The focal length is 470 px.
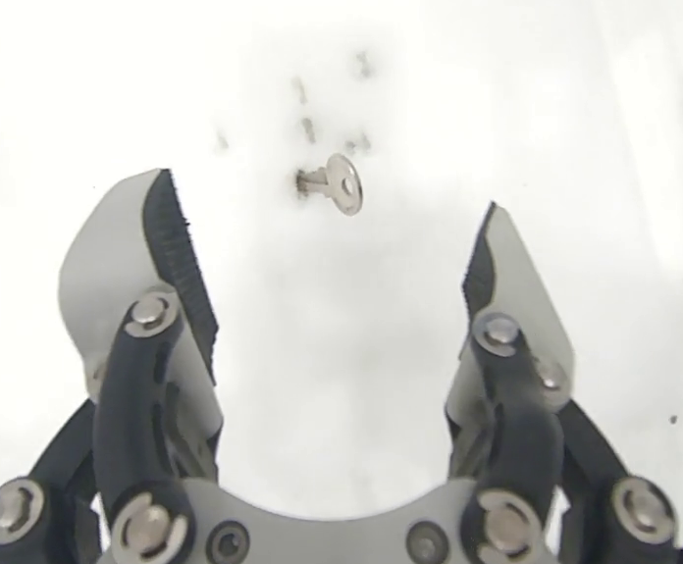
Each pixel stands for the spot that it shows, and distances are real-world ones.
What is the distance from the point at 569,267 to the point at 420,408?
76 millimetres

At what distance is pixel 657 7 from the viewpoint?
0.463 feet

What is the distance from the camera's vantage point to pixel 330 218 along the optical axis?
0.172 metres

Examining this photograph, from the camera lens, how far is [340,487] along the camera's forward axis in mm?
198

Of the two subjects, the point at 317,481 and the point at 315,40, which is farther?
the point at 317,481

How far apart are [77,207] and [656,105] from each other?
8.57 inches

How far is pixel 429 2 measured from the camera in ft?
0.490

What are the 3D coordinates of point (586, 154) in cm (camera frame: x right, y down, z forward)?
(8.5, -4.4, 15.6)

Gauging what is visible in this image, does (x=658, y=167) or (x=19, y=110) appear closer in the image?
(x=658, y=167)

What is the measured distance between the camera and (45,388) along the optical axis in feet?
0.668

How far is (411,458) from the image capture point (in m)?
0.191

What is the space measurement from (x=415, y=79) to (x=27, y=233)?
0.166 metres

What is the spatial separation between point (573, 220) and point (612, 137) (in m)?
0.031

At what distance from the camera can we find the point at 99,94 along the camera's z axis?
0.171 meters

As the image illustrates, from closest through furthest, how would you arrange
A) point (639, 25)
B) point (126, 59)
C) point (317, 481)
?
point (639, 25)
point (126, 59)
point (317, 481)

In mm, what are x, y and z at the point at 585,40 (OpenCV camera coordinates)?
(83, -81, 147)

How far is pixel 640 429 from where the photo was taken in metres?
0.178

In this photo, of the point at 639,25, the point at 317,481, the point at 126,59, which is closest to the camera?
the point at 639,25

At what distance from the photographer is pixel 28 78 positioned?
0.172m

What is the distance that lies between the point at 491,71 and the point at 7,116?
18.8 centimetres

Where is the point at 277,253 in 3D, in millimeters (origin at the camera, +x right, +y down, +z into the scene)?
(-24, -11, 178)

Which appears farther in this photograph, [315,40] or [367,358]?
[367,358]

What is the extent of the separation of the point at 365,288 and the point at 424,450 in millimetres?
68
